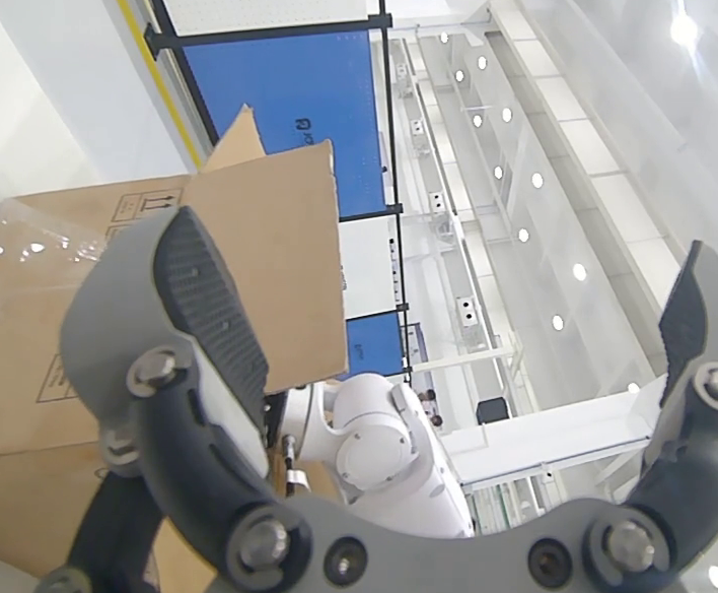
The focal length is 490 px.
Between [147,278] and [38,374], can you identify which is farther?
[38,374]

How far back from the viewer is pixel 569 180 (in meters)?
5.24

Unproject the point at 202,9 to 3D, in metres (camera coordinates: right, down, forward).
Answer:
(-0.766, -1.366, 2.274)

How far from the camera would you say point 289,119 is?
2853mm

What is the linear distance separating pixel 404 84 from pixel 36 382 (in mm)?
7766

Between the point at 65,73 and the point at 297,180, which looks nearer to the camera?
the point at 297,180

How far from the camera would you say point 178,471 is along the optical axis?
77 mm

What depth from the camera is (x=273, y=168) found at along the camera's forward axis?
375 mm

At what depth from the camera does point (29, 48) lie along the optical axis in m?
1.51

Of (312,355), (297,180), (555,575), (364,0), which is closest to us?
(555,575)

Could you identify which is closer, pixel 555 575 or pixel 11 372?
pixel 555 575

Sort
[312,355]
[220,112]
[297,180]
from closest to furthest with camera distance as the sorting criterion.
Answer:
1. [312,355]
2. [297,180]
3. [220,112]

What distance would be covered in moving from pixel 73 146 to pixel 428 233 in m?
6.56

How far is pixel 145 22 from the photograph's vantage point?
92.19 inches

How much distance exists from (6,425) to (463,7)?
22.084 ft

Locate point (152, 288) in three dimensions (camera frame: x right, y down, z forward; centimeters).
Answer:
(-4.0, -0.2, 10.2)

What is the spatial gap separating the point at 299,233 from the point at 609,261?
5.16 meters

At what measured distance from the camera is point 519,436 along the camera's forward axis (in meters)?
4.08

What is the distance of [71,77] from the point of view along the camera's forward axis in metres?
1.74

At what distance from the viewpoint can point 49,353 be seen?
31.0 centimetres

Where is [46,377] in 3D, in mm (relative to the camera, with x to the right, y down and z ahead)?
(-170, 43, 301)

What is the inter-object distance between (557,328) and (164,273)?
6.33 metres

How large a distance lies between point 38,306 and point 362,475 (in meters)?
0.31
